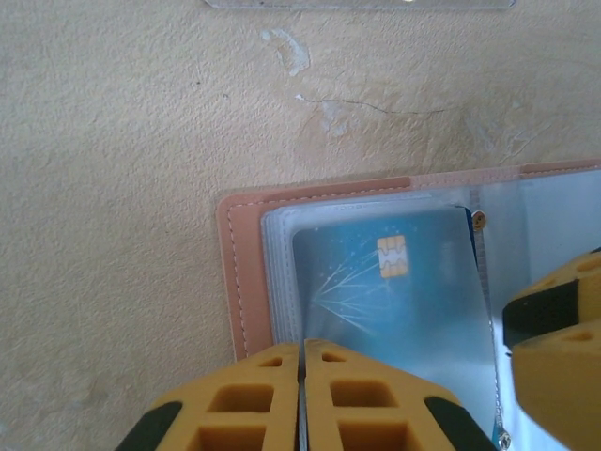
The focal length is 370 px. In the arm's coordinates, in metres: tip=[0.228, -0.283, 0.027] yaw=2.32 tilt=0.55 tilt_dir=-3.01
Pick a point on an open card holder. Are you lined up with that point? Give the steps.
Open card holder: pixel (242, 282)
Spot straight below the gripper: (285, 341)
Offset right in the picture: about -0.013 m
Offset up in the picture: about 0.018 m
Picture right, in the arm's axes = (cos(yaw), sin(yaw)) = (cos(2.32), sin(2.32)) = (-0.681, 0.732)
Picture up, in the arm's axes = (-sin(yaw), cos(yaw)) = (-0.732, -0.681)
Move = offset right * picture right + offset up * picture up = -0.013 * (-0.681, 0.732) + 0.018 * (-0.732, -0.681) = (-0.004, -0.022) m
New position = tip + move = (0.228, -0.283) + (-0.004, -0.022) = (0.224, -0.305) m
Distance to move = sqrt((-0.004)^2 + (-0.022)^2) = 0.022 m
Lined up (within 0.02 m)? 0.022 >= 0.02, so no
